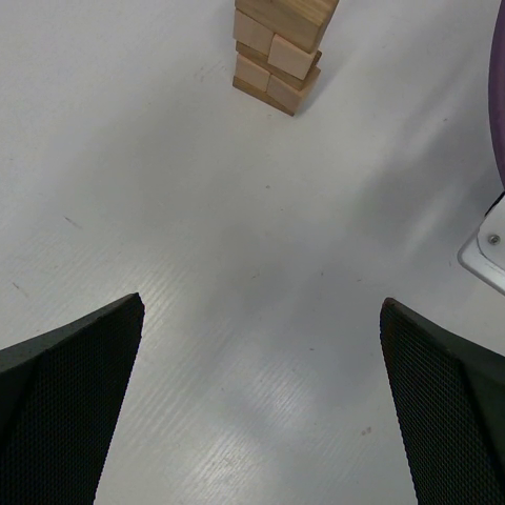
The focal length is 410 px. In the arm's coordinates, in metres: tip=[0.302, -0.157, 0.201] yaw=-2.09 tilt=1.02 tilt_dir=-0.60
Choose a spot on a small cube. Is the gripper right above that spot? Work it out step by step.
Small cube: at (247, 71)
Spot straight below the gripper: (238, 307)
Offset right in the picture ≈ 0.003 m
Offset up in the picture ≈ 0.187 m
Picture right, in the arm's axes = (cos(yaw), sin(yaw)) = (cos(-2.09), sin(-2.09)) = (-0.496, -0.868)
Picture up, in the arm's axes = (-sin(yaw), cos(yaw)) = (0.868, -0.496)
Move = offset right × picture right + offset up × picture up = 0.003 × (-0.496, -0.868) + 0.187 × (0.868, -0.496) = (0.161, -0.095) m
New position = tip + move = (0.302, -0.157) + (0.161, -0.095) = (0.463, -0.252) m
Distance to move = √(0.161² + (-0.095)²) = 0.187 m
Lined up (within 0.02 m)? 0.187 ≥ 0.02, so no
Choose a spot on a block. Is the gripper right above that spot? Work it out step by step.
Block: at (249, 32)
Spot straight below the gripper: (238, 307)
Offset right in the picture ≈ 0.001 m
Offset up in the picture ≈ 0.187 m
Picture right, in the arm's axes = (cos(yaw), sin(yaw)) = (cos(-2.09), sin(-2.09)) = (-0.496, -0.868)
Picture up, in the arm's axes = (-sin(yaw), cos(yaw)) = (0.868, -0.496)
Move = offset right × picture right + offset up × picture up = 0.001 × (-0.496, -0.868) + 0.187 × (0.868, -0.496) = (0.162, -0.094) m
New position = tip + move = (0.302, -0.157) + (0.162, -0.094) = (0.464, -0.251) m
Distance to move = √(0.162² + (-0.094)²) = 0.187 m
Lined up (within 0.02 m)? 0.187 ≥ 0.02, so no
